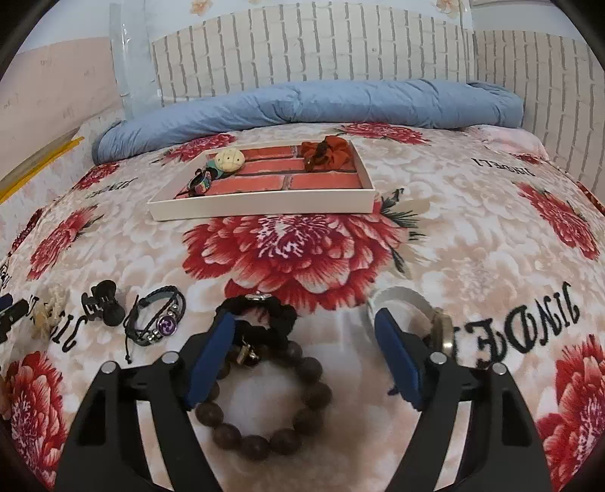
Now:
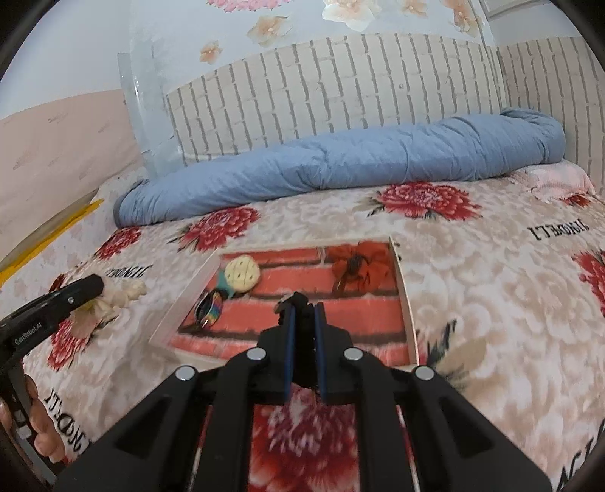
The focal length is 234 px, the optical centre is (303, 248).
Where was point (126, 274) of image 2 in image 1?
[110, 189]
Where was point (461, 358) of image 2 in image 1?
[410, 207]
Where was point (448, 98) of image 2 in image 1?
[417, 65]
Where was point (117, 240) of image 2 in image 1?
[94, 174]
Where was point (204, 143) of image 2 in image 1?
[184, 87]
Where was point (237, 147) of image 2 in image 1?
[215, 91]
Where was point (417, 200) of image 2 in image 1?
[375, 131]
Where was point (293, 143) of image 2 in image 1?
[269, 87]
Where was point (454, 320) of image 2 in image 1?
[402, 188]
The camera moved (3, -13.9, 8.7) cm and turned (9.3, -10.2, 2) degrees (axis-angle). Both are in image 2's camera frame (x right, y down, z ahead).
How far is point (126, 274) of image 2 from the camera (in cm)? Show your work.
In image 1: (110, 189)
Lens distortion: too large to triangulate
Depth by eye ≈ 50.6 cm
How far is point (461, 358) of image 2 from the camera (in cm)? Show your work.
In image 1: (410, 207)
Lens distortion: too large to triangulate
Depth by eye ≈ 19.1 cm
